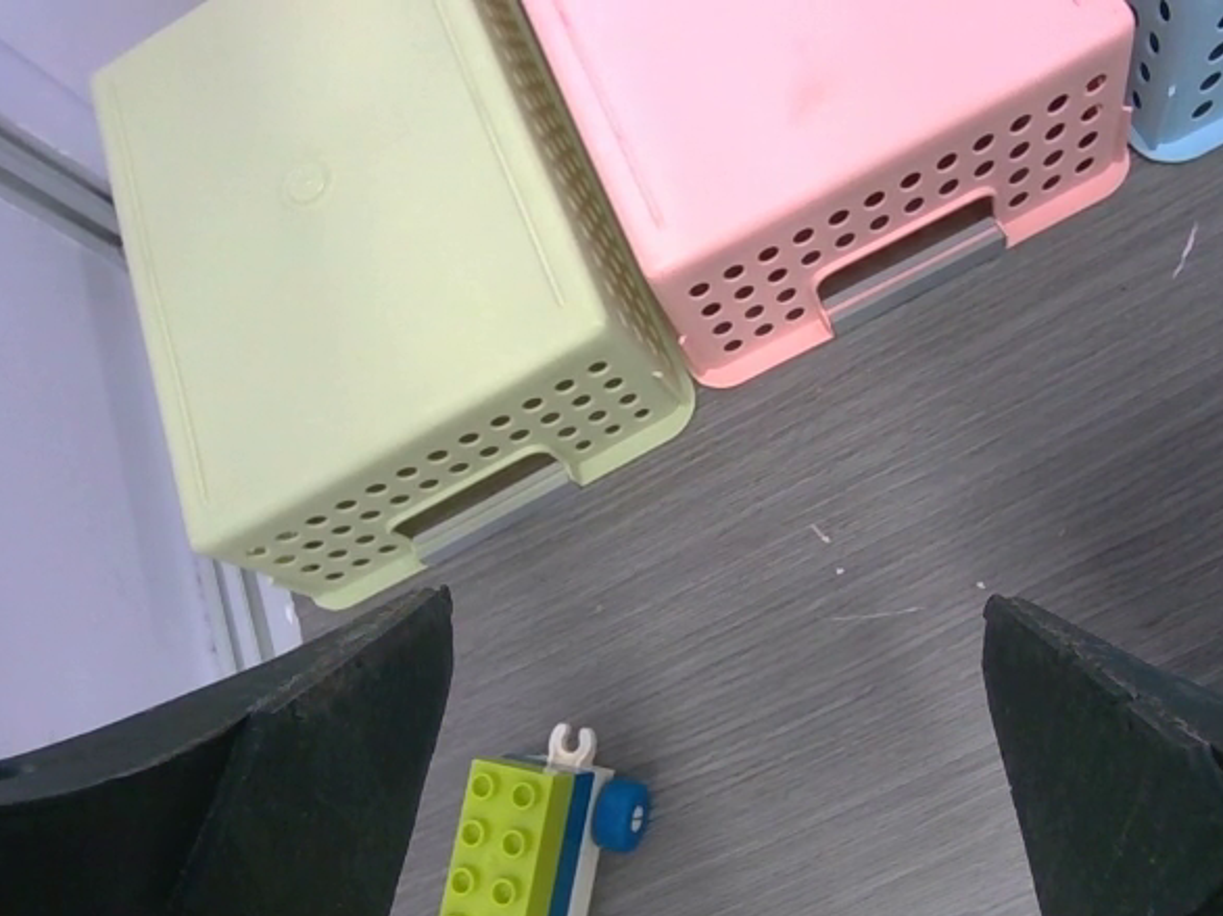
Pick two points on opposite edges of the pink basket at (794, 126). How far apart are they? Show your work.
Real size ≈ 20.7 cm
Edge pixels: (608, 193), (1109, 193)
Size in pixels = 1109 − 608 = 501 px
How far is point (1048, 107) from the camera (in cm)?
32.8
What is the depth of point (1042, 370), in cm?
36.5
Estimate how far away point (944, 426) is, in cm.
37.0
